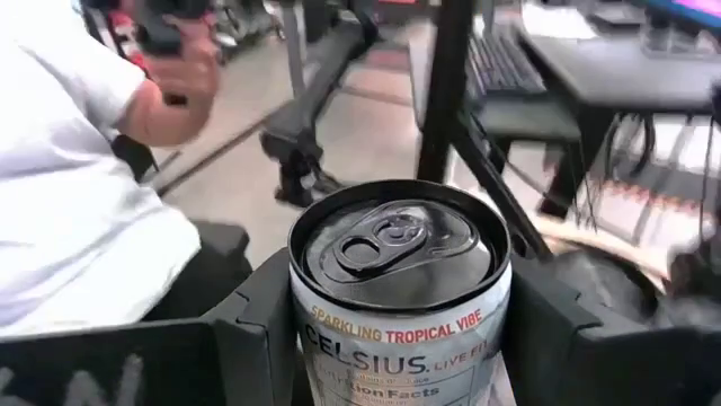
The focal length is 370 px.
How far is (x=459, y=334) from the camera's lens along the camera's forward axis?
0.075 meters

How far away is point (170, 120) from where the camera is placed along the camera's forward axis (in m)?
0.498

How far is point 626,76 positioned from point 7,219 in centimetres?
108.3

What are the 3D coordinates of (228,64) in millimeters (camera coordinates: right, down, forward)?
(-1212, -1234, 3205)

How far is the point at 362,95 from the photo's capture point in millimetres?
2842

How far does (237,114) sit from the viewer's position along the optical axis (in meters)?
2.567

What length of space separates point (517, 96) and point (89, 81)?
82.3 cm

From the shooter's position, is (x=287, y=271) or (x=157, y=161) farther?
(x=157, y=161)

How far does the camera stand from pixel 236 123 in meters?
2.478

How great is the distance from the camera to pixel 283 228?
175.7 cm

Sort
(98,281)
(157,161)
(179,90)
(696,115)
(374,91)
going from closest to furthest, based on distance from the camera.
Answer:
(179,90) → (98,281) → (696,115) → (157,161) → (374,91)

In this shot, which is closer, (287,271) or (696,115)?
(287,271)

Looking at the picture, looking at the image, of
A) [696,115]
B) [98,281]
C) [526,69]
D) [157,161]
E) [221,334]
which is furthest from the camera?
[157,161]

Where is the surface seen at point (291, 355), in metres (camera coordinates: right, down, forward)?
(-0.017, 0.034, 0.081)

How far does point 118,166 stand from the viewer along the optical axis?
520mm

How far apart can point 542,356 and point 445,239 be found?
33mm

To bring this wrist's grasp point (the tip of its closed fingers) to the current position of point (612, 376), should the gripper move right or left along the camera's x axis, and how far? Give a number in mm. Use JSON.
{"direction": "right", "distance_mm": 27}

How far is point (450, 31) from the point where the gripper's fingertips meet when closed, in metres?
0.334

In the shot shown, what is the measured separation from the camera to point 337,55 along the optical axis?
603 mm

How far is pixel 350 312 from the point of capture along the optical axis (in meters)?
0.074

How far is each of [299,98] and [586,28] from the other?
0.911 meters

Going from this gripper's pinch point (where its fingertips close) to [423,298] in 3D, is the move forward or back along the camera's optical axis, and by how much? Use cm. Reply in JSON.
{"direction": "back", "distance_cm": 3.2}

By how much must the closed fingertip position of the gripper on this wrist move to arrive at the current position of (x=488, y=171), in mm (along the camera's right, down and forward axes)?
(144, -59, 348)

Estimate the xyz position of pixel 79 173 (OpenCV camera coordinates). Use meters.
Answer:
(-0.374, -0.041, 0.471)

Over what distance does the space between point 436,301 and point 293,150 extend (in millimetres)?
519

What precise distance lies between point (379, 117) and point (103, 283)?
2.263 m

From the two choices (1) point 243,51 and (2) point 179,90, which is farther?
(1) point 243,51
